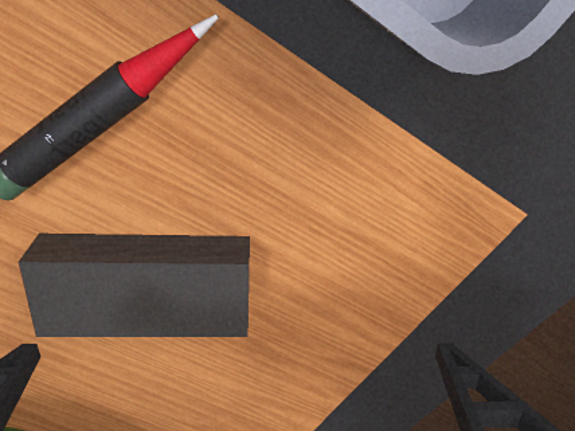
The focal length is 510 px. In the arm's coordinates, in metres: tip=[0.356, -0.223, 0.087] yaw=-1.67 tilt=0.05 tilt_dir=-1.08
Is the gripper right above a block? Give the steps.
Block: pixel (137, 285)
Going straight down, the gripper lands at: (243, 214)
Gap right in the picture ~ -0.039 m
Gap up in the picture ~ -0.016 m
Picture right, in the arm's axes = (cos(yaw), sin(yaw)) = (cos(-1.67), sin(-1.67)) = (-0.099, -0.995)
Picture up, in the arm's axes = (-sin(yaw), cos(yaw)) = (0.995, -0.099)
Move = gap right * picture right + gap up * picture up = -0.039 * (-0.099, -0.995) + (-0.016) * (0.995, -0.099) = (-0.012, 0.040) m
Goal = tip + move = (0.356, -0.223) + (-0.012, 0.040) = (0.344, -0.183) m
Distance to move = sqrt((-0.012)**2 + 0.040**2) = 0.042 m
Lined up (within 0.02 m)? 0.042 >= 0.02, so no
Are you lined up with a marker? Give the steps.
Marker: pixel (86, 116)
Going straight down, the gripper lands at: (243, 214)
Gap right in the picture ~ -0.048 m
Gap up in the picture ~ 0.045 m
Picture right, in the arm's axes = (cos(yaw), sin(yaw)) = (cos(-1.67), sin(-1.67)) = (-0.099, -0.995)
Picture up, in the arm's axes = (-sin(yaw), cos(yaw)) = (0.995, -0.099)
Move = gap right * picture right + gap up * picture up = -0.048 * (-0.099, -0.995) + 0.045 * (0.995, -0.099) = (0.050, 0.043) m
Goal = tip + move = (0.356, -0.223) + (0.050, 0.043) = (0.406, -0.180) m
Distance to move = sqrt(0.050**2 + 0.043**2) = 0.066 m
Lined up (within 0.02 m)? 0.066 >= 0.02, so no
